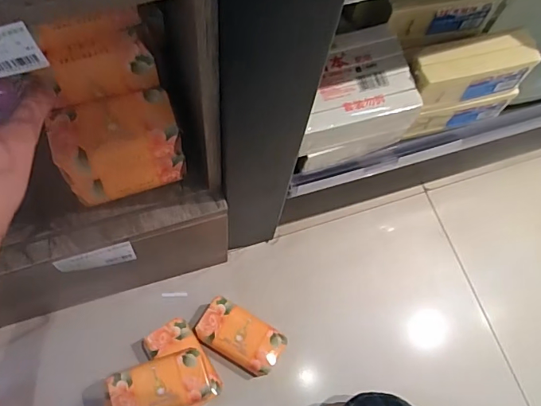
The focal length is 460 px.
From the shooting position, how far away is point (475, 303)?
0.744 metres

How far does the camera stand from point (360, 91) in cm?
53.5

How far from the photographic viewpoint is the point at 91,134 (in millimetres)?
438

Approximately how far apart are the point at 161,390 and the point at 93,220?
227 millimetres

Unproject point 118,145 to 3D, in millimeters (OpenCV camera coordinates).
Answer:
(-147, -54, 442)

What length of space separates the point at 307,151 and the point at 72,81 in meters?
0.257

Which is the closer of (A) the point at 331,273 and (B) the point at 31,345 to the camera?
(B) the point at 31,345

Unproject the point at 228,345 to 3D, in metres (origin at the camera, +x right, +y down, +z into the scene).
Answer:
(-0.060, 0.204, 0.629)

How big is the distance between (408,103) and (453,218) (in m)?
0.583

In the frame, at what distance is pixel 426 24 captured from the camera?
0.597 m

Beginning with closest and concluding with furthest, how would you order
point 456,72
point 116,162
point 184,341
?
1. point 116,162
2. point 456,72
3. point 184,341

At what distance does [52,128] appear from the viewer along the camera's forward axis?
17.24 inches

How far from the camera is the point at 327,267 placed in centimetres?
78.4

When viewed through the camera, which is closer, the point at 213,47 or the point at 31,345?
the point at 213,47

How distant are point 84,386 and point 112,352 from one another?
6.2 centimetres

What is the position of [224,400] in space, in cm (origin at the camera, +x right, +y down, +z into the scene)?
(-6.7, 28.9, 63.7)

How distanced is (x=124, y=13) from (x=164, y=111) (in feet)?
0.300

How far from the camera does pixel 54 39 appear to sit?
405 mm

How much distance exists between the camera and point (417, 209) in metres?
0.786

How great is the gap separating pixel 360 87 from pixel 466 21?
18.6 centimetres

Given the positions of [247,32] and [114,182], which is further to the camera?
[114,182]

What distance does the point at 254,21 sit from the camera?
33.2cm

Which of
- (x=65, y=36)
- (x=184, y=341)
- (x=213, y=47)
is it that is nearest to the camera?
(x=213, y=47)
